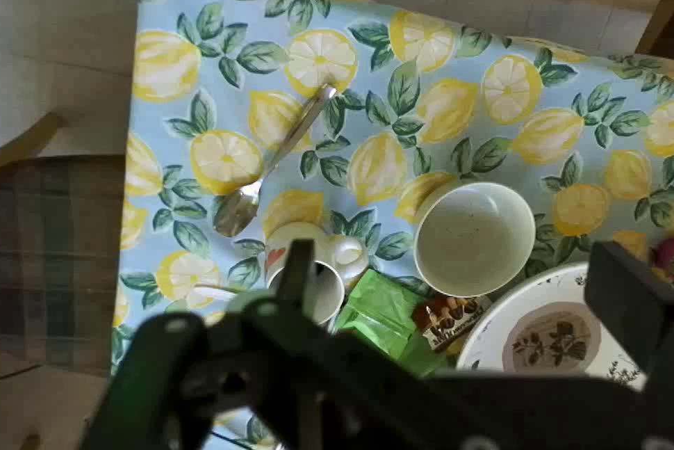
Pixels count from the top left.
Input: Do you think the small white bowl seen at (476, 231) is too wide for the gripper fingers if they open to 0.2 meters? Return a boolean.
Output: False
Input: Identify the direction, left or right, in which the small white bowl seen at (476, 231) must move to be horizontally centred in the picture.
Output: left
Input: Moving the spoon seen at (237, 209) toward the lemon cloth seen at (470, 104): is that a move to the left or to the right in this view?
Output: right
Input: Looking through the camera, how would the lemon cloth seen at (470, 104) have to move, left/right, up/down and forward/back, to end up at the white mug seen at (340, 252)? [m] Use signs: + is left and up and forward.
Output: (+0.150, -0.171, -0.008)
Input: To reach the small white bowl seen at (476, 231) in this image, which way should the lemon cloth seen at (470, 104) go vertically?
Output: down
